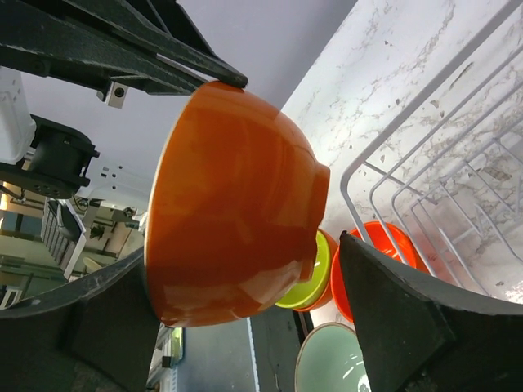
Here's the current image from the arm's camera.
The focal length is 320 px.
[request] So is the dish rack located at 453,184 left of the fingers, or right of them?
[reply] To bring the tool in line with the dish rack located at 453,184, nudge it right.
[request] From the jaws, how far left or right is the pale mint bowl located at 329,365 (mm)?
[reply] The TCP must translate sideways to align with the pale mint bowl located at 329,365, by 83 millimeters right.
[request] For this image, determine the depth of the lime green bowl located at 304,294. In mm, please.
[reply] The distance from the camera to the lime green bowl located at 304,294 is 407 millimeters.
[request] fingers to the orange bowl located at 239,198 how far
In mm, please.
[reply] Straight-line range from the fingertips to the orange bowl located at 239,198: 47 millimeters.
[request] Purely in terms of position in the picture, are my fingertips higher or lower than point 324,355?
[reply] The fingertips are higher in the picture.
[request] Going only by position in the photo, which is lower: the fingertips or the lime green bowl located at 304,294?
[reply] The lime green bowl located at 304,294 is lower in the photo.
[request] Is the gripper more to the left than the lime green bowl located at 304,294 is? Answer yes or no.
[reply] Yes
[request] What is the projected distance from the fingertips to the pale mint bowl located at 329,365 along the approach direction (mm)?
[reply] The pale mint bowl located at 329,365 lies ahead of the gripper tips, along the gripper axis, by 8 millimeters.
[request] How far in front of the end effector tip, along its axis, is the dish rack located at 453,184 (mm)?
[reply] Measured along the approach axis, the fingertips are short of the dish rack located at 453,184 by 151 millimeters.
